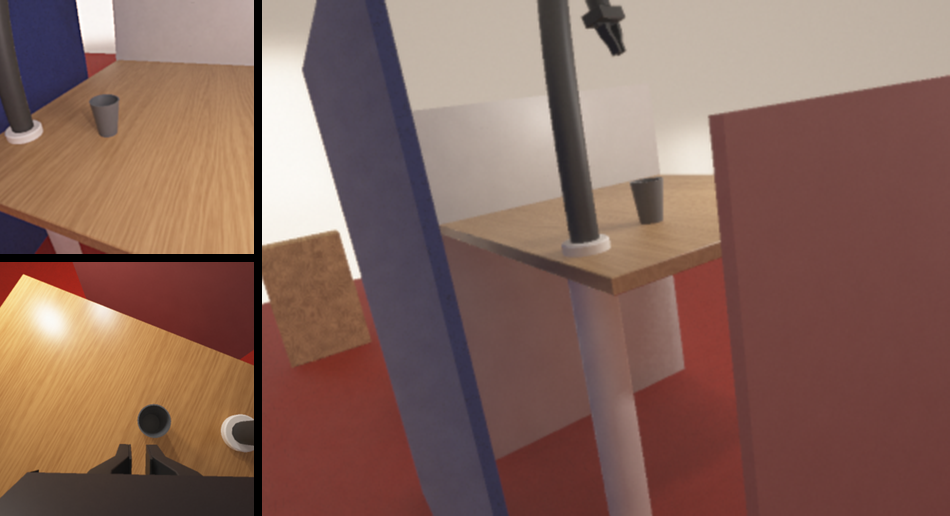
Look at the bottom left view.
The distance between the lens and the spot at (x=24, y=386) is 0.53 m.
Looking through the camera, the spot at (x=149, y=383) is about 0.52 m away.
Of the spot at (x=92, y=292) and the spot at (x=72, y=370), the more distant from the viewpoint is the spot at (x=92, y=292).
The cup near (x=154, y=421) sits 0.49 m from the camera.
